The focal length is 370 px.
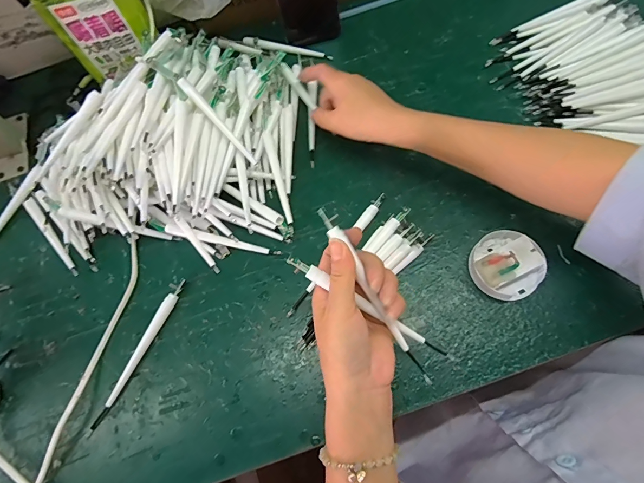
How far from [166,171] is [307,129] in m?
0.166

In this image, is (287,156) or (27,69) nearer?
(287,156)

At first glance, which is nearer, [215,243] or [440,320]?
[440,320]

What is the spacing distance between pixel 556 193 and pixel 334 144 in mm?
236

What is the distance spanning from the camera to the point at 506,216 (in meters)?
0.380

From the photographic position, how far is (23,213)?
0.437 m

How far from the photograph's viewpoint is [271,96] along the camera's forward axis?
448 mm

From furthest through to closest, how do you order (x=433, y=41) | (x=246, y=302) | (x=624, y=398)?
(x=433, y=41) > (x=246, y=302) > (x=624, y=398)

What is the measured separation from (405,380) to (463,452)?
0.408 feet

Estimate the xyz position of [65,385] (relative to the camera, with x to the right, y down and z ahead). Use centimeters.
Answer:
(-24.5, 13.9, 36.3)

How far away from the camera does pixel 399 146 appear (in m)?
0.370

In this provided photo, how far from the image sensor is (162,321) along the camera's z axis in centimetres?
37.7

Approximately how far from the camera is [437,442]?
0.461 m

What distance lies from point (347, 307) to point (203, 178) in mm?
218

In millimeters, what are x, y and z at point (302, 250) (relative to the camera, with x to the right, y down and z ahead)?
(-20, 10, 395)

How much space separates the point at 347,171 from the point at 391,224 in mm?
90

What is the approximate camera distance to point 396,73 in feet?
1.535

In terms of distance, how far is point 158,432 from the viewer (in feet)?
1.121

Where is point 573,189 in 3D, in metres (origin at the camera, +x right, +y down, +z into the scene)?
(0.210, -0.043, 0.301)

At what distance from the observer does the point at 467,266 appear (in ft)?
1.194

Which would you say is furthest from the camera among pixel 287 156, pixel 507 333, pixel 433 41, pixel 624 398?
pixel 433 41

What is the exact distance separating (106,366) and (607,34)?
2.155ft

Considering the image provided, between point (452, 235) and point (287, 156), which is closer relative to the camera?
point (452, 235)
